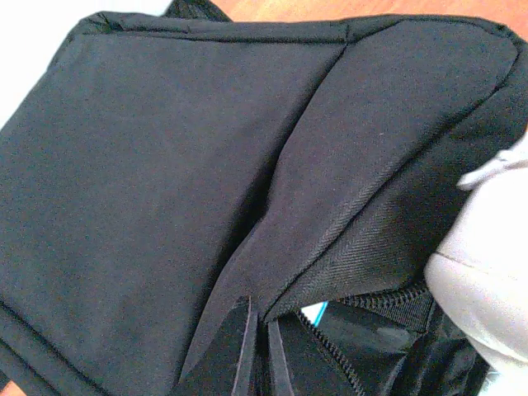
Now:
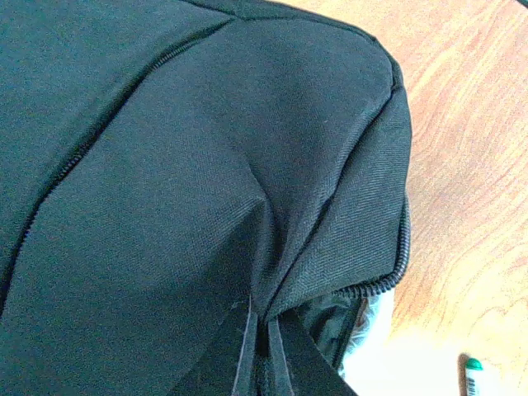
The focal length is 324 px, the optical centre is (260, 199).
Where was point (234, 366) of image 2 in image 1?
on the gripper
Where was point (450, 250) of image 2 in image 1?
out of view
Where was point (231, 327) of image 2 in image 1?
on the gripper
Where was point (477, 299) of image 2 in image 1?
out of view
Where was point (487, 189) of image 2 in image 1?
out of view
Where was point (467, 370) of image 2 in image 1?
out of view
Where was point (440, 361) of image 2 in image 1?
out of view
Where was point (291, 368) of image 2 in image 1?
on the gripper
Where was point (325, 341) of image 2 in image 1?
[451, 387]
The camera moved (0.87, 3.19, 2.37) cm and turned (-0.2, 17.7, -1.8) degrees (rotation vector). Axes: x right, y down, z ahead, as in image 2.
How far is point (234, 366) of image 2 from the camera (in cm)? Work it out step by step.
Match in image 1: it moves with the camera, so can't triangulate
Depth by eye ≈ 6.0 cm
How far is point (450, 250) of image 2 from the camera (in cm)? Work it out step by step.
Match in image 1: out of view, so can't triangulate
Depth by eye ≈ 27.5 cm
